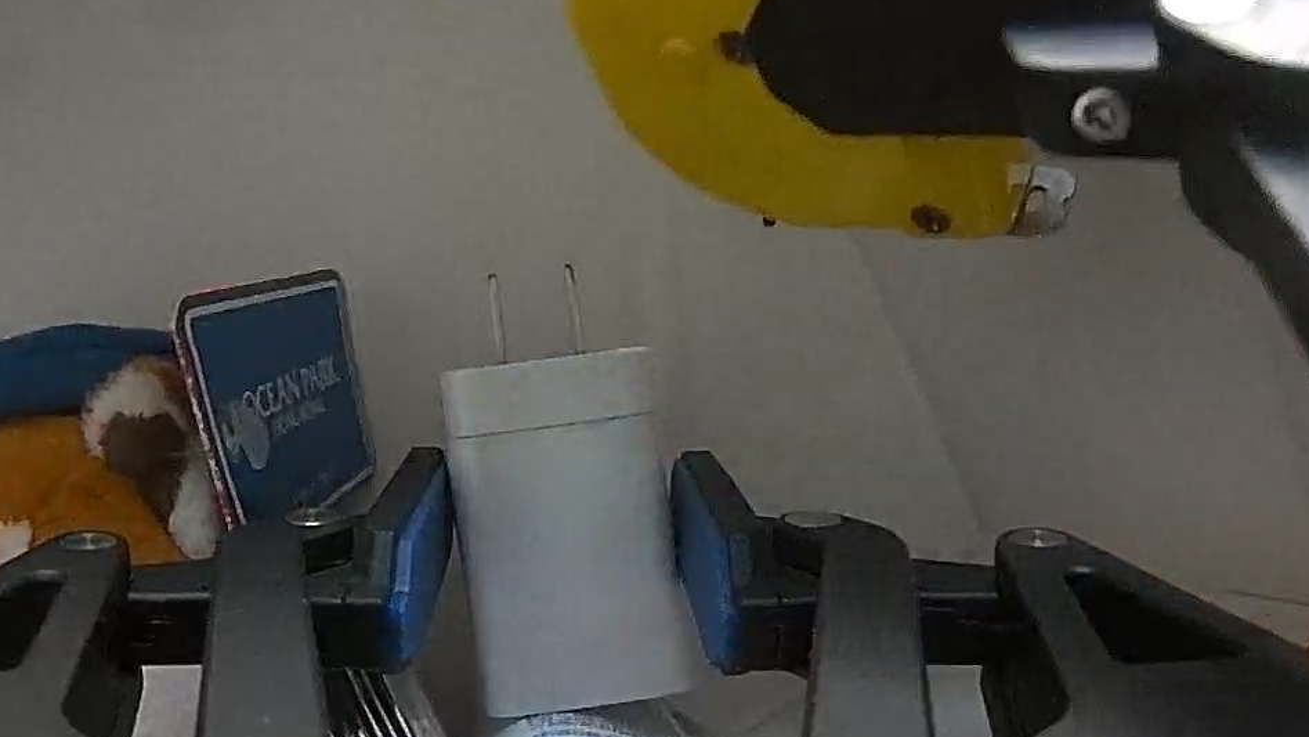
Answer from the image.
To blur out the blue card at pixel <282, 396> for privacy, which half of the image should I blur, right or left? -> left
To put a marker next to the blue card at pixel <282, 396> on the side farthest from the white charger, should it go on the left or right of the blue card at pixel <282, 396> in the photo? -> left
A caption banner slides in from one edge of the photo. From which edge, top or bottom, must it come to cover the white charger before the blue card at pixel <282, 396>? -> bottom
